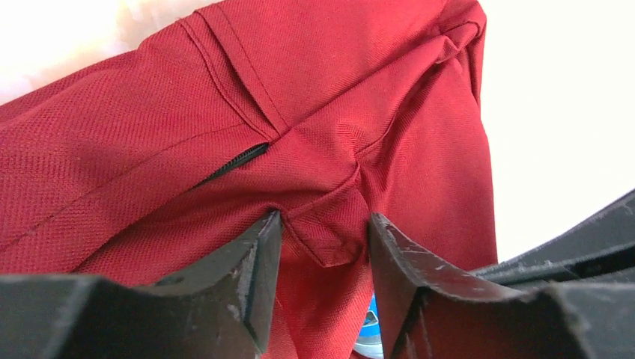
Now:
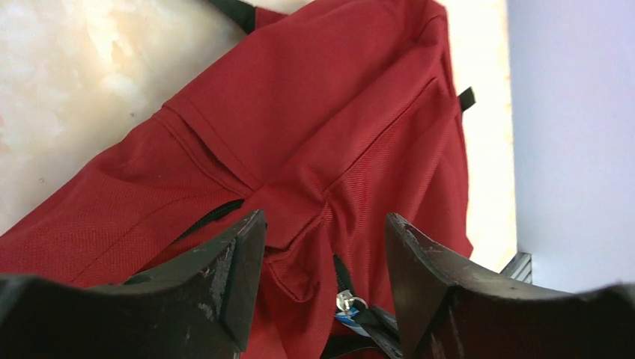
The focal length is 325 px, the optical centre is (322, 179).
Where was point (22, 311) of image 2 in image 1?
on the gripper
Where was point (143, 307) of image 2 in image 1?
on the gripper
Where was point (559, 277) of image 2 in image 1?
hidden
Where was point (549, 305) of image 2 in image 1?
on the gripper
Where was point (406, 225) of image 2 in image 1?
on the gripper
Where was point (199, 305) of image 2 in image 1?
on the gripper
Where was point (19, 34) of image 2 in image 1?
out of view
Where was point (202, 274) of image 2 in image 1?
on the gripper
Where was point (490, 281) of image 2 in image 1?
on the gripper
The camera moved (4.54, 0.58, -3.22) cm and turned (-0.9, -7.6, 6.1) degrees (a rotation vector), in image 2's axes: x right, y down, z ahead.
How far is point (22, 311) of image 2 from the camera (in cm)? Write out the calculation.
In image 1: it moves with the camera, so can't triangulate
Depth by eye ≈ 3.5 cm
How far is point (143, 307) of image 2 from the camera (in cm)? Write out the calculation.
In image 1: it moves with the camera, so can't triangulate
Depth by eye ≈ 5.1 cm
